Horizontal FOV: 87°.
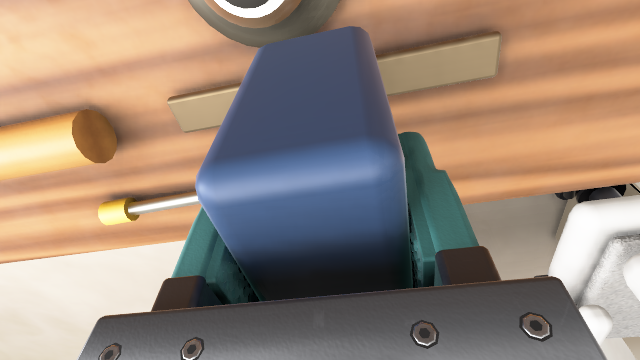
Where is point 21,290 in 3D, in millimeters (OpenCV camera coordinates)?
(-1632, 604, 1833)

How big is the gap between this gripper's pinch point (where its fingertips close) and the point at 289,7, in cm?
9.5

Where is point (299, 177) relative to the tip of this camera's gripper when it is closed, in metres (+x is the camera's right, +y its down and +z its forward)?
(-0.008, -0.002, -0.060)

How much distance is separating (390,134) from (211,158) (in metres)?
0.041

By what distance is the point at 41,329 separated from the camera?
6.976ft

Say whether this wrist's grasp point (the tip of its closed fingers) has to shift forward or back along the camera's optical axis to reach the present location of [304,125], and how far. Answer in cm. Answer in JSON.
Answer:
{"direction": "back", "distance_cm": 5.2}

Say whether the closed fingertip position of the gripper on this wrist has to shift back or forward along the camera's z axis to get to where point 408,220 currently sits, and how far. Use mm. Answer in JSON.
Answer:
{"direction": "back", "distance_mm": 44}

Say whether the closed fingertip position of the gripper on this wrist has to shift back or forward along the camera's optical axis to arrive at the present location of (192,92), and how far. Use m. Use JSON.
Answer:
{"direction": "forward", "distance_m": 0.100}

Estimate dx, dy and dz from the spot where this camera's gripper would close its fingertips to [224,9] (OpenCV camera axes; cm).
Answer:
(-5.0, -8.4, 3.1)

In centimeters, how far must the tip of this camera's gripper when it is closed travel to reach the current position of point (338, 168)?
6.2

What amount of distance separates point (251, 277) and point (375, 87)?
63mm

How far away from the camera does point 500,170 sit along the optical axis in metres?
0.278

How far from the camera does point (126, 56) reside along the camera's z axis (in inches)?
8.87

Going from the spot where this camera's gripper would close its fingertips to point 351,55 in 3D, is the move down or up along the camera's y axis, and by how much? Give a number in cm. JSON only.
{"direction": "up", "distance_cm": 4.1}

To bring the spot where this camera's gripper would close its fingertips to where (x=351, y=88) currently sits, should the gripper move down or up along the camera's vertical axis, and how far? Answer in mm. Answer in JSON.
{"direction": "up", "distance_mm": 26}

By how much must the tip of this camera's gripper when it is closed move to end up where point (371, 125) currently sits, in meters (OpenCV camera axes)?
(0.008, -0.014, -0.057)

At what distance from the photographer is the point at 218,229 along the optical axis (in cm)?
8.3

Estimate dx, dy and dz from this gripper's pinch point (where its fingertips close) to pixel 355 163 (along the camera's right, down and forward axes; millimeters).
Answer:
(4, -5, -62)

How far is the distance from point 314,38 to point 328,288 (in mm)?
92

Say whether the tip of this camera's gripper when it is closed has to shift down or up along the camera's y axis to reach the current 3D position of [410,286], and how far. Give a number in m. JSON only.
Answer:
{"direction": "down", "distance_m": 0.030}
